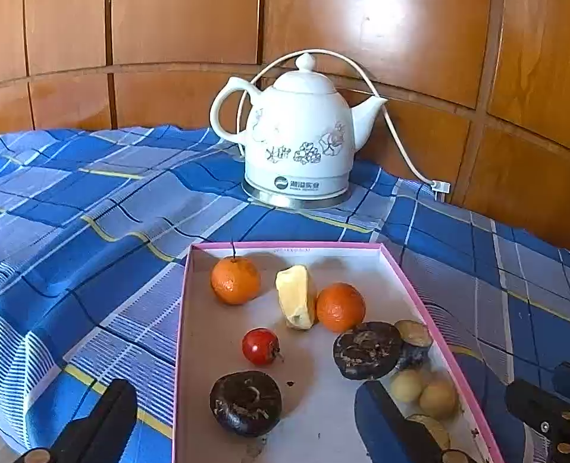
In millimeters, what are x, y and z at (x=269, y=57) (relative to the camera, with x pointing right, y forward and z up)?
(-21, 615, 319)

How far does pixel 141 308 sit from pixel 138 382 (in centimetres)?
8.2

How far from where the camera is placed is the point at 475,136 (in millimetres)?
542

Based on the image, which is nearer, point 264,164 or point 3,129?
point 264,164

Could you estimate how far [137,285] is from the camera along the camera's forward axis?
314 millimetres

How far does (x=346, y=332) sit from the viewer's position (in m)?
0.255

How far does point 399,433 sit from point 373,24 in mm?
604

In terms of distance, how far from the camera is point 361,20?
0.526 metres

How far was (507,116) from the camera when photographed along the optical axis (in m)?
0.498

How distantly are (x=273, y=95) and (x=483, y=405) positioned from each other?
1.338ft

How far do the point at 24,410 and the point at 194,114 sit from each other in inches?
25.86

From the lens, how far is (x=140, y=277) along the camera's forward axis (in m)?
0.323

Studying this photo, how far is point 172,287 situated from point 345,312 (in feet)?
0.512

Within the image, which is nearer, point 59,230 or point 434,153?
point 59,230

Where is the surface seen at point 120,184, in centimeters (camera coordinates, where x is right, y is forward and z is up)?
(-24.5, 51.2, 7.7)

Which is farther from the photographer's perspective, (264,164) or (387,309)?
(264,164)

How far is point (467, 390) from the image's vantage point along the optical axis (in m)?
0.207

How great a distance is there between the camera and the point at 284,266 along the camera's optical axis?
349 mm

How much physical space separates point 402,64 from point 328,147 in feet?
0.784

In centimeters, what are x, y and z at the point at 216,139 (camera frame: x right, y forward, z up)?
(-13.3, 70.8, 18.7)

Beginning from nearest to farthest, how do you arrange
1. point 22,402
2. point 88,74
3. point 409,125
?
point 22,402, point 409,125, point 88,74

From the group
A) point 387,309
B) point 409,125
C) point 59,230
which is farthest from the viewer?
point 409,125

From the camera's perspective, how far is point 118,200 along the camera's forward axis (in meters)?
0.421
